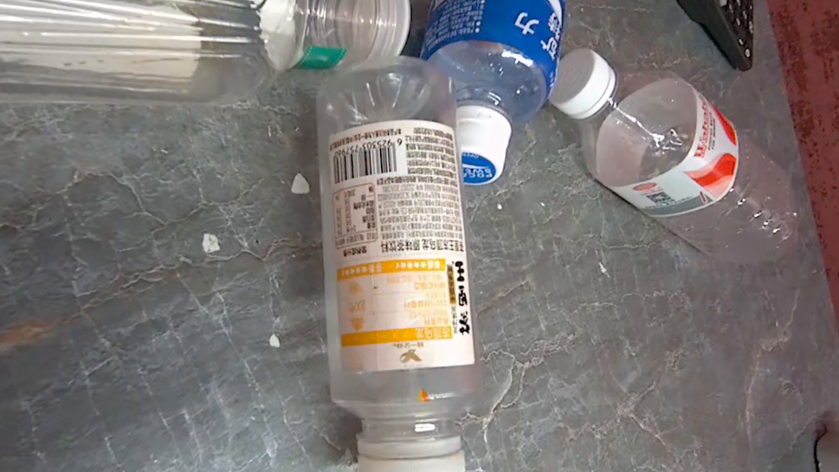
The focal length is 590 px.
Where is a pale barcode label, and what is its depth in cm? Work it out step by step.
Pixel: (373, 158)
Opposite edges: (332, 166), (402, 155)
Size in the image = sqrt((402 - 332)^2 + (166 - 155)^2) = 71 px
Actual size: about 2.7 cm
Depth = focal length * actual size / size in the image = 590 * 2.7 / 71 = 22.4 cm
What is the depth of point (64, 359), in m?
0.188
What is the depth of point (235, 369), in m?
0.220
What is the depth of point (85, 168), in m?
0.201
